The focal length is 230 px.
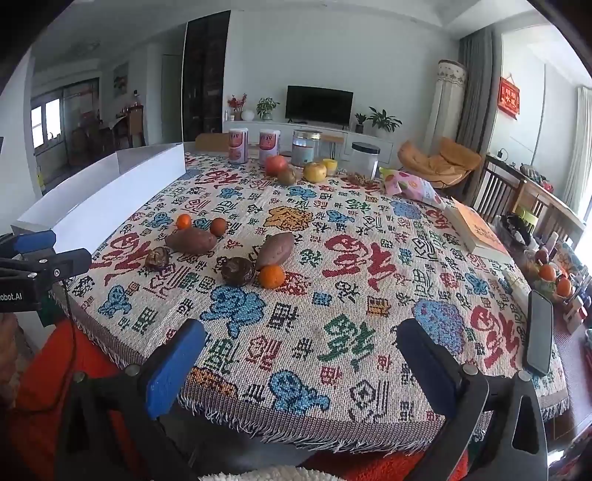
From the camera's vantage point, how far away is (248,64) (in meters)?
2.329

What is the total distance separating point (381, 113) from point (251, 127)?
1764mm

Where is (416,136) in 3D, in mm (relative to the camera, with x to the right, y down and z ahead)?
(1549, -1566, 2429)

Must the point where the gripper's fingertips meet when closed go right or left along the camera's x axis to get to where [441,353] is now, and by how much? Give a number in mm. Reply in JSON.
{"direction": "right", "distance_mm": 56}

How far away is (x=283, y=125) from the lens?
2676 millimetres

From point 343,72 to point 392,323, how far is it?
3.153 metres

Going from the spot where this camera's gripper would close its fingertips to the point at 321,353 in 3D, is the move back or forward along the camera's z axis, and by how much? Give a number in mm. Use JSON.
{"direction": "forward", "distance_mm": 95}

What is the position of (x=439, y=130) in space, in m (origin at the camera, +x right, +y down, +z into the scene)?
(1.678, -1.485, 2.052)

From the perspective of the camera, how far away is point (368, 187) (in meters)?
0.623

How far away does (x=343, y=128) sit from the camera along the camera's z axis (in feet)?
8.681

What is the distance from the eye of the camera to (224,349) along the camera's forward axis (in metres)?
0.216

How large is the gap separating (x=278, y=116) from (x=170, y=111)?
2358 mm

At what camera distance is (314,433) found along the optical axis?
0.527ft

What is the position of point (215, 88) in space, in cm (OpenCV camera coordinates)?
(-121.8, -241.3, 249.8)

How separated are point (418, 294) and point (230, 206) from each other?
394 mm

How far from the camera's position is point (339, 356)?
0.730 ft

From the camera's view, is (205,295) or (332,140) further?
(332,140)

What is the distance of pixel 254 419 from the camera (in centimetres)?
16.7

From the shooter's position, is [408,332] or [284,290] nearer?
[408,332]

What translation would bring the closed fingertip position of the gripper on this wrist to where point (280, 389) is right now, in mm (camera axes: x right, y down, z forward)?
(-19, 92, 60)

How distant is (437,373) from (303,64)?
11.046 ft

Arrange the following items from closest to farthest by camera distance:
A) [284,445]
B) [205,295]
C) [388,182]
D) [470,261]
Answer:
[284,445] < [205,295] < [470,261] < [388,182]

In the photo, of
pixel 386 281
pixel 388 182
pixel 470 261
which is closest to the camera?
pixel 386 281

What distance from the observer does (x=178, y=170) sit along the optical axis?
0.574m

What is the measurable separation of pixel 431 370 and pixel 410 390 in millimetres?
166

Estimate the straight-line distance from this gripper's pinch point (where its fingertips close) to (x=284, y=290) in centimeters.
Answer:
16.3

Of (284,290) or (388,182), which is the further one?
(388,182)
